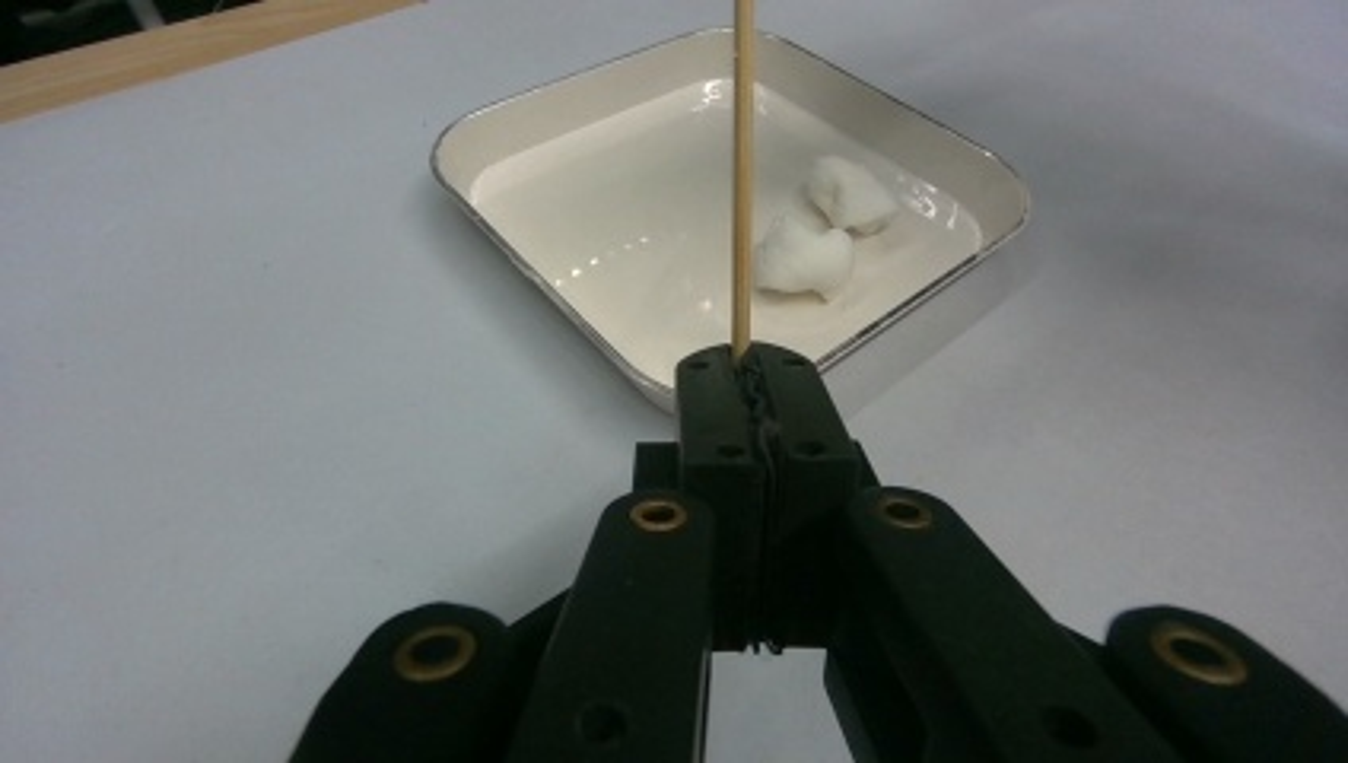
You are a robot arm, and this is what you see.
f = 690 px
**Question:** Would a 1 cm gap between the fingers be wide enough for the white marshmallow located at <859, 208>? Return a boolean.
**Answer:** False

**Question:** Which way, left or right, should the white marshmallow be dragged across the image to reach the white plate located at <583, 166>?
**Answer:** Left.

